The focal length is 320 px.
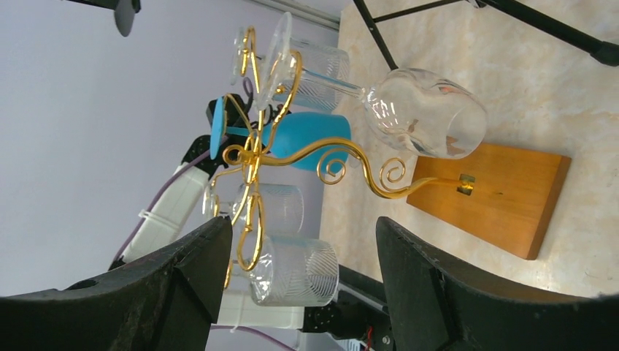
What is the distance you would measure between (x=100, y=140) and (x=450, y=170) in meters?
0.736

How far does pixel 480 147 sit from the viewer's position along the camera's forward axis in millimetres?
420

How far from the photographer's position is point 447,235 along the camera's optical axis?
475mm

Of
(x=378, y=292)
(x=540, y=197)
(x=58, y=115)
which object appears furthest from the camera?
(x=58, y=115)

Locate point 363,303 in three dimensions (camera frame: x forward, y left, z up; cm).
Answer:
(63.0, -10.7, -25.2)

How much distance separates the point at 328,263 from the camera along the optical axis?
1.011 feet

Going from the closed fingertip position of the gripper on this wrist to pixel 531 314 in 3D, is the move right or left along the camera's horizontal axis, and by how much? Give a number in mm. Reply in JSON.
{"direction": "right", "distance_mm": 37}

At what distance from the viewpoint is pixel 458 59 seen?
19.55 inches

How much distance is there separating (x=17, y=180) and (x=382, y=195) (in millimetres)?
753

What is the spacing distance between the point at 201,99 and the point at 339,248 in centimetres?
51.2

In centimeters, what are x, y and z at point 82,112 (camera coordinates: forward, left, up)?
(70.5, 51.3, 14.7)

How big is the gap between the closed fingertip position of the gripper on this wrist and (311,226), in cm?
76.9

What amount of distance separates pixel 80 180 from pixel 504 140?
0.822m

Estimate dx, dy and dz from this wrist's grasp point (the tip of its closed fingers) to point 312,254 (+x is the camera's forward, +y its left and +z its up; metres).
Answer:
(0.158, -0.006, -0.054)

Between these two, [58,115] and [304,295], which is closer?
[304,295]

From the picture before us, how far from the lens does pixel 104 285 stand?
6.8 cm

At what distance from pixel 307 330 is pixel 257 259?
32.7 cm

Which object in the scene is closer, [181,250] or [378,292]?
[181,250]

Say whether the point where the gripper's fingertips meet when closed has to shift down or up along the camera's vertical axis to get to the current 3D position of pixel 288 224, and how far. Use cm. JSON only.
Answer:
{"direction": "down", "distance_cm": 3.8}

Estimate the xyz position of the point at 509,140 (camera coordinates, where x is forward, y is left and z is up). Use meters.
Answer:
(0.405, -0.258, 0.049)

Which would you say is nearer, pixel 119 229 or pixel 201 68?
pixel 119 229

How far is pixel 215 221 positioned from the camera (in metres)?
0.130

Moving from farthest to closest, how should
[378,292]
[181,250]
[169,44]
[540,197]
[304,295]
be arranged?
[169,44] > [378,292] > [540,197] > [304,295] > [181,250]

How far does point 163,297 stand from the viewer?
0.259 ft

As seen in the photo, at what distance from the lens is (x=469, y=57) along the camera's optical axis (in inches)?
18.80

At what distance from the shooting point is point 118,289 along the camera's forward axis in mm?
65

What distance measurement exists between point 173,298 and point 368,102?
0.707 ft
